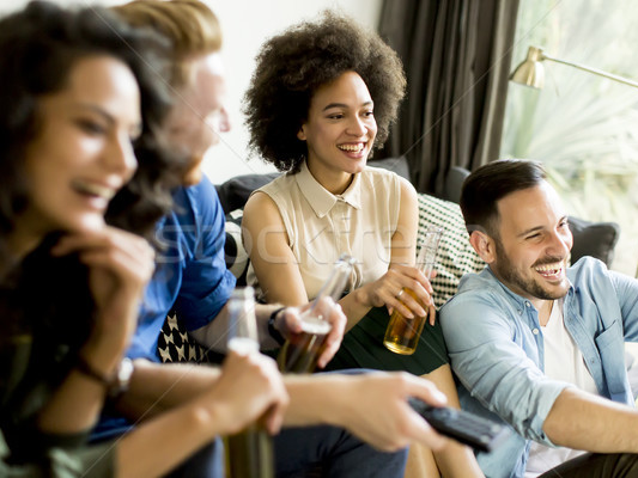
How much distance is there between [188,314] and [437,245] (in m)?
0.51

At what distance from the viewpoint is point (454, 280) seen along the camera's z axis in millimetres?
1928

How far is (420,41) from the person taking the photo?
2964mm

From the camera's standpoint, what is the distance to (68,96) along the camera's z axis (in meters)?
0.73

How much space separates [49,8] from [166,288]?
0.55 meters

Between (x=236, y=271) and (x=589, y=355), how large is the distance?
85 cm

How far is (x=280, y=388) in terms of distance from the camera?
2.58ft

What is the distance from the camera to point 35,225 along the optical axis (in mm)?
777

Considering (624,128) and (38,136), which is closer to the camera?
(38,136)

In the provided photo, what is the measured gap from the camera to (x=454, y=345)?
56.6 inches

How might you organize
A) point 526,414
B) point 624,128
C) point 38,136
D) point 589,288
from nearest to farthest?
point 38,136
point 526,414
point 589,288
point 624,128

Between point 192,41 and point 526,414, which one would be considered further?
point 526,414

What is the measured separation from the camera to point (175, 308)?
4.51 ft

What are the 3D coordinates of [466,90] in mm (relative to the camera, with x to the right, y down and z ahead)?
(624, -631, 2866)

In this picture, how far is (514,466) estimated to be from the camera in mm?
1419

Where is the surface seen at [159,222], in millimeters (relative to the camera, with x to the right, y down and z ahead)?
(-242, -25, 1029)

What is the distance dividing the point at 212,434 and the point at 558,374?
3.35ft

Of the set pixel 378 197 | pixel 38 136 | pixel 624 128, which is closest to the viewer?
pixel 38 136

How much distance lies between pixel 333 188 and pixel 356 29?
0.46 m

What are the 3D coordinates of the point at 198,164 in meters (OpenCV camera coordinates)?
(-0.19, -0.12, 1.07)

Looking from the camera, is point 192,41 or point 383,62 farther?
point 383,62

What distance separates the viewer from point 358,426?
0.85 metres

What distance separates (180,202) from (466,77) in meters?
1.96
